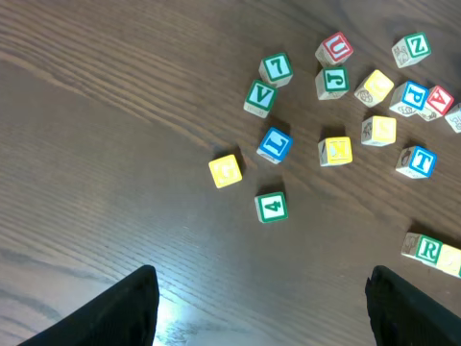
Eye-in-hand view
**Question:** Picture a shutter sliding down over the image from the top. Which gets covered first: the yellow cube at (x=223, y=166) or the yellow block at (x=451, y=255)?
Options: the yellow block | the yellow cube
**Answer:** the yellow cube

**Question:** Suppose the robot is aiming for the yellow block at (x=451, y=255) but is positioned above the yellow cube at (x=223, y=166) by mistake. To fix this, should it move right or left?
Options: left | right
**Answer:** right

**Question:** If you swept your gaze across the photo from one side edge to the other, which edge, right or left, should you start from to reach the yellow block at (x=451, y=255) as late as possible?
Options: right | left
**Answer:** left

